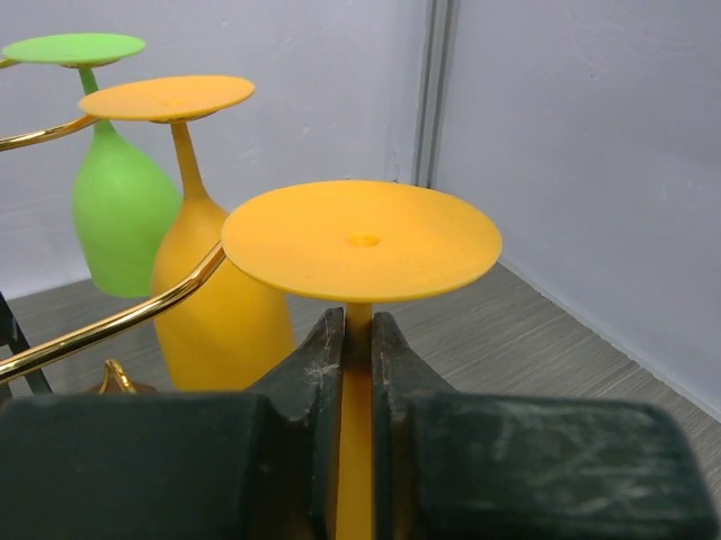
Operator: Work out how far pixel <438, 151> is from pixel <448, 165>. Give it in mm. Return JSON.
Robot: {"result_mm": 30}
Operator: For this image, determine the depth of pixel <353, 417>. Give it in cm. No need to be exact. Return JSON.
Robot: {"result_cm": 13}
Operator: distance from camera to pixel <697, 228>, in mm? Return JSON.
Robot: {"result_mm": 404}
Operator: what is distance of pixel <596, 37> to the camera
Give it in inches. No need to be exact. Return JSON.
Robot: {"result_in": 17}
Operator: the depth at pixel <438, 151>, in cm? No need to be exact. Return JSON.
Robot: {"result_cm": 69}
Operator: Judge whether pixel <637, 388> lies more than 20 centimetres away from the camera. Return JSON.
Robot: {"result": true}
